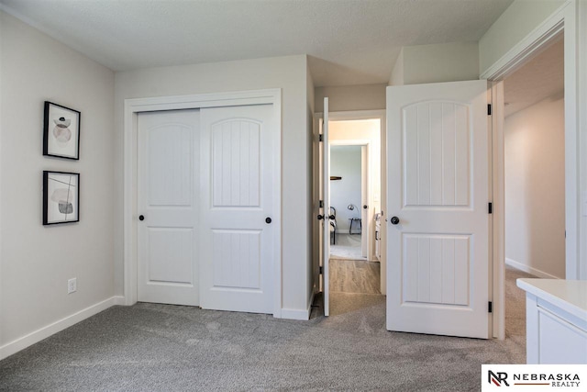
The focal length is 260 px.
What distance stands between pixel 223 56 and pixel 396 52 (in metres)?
1.54

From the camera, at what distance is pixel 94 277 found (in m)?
2.39

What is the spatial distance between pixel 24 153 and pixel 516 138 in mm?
5710

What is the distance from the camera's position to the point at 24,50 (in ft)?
6.02

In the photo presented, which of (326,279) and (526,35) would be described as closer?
(526,35)

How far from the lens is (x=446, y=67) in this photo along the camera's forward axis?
6.88 feet

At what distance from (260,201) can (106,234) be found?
1574 mm

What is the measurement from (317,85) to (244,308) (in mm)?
2531

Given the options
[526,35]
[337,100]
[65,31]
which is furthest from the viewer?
[337,100]

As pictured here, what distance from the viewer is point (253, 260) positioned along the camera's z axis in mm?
2402

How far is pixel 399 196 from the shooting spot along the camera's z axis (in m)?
2.05

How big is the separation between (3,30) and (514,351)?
4.12 metres

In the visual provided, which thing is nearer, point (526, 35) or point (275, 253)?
point (526, 35)

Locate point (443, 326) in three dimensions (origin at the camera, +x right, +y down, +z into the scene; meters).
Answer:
(1.17, 1.01, 1.99)

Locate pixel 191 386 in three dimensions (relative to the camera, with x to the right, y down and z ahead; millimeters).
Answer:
(-584, 1089, 1456)

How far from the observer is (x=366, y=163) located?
175 inches

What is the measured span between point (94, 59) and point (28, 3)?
2.28ft

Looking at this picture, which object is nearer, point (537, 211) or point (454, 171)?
point (454, 171)

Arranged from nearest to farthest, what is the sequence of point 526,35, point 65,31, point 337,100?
point 526,35 → point 65,31 → point 337,100

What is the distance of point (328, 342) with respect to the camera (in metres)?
1.89

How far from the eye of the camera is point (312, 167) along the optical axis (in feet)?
8.97

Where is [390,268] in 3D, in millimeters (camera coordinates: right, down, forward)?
(784, 587, 2068)

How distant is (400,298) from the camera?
6.74 ft
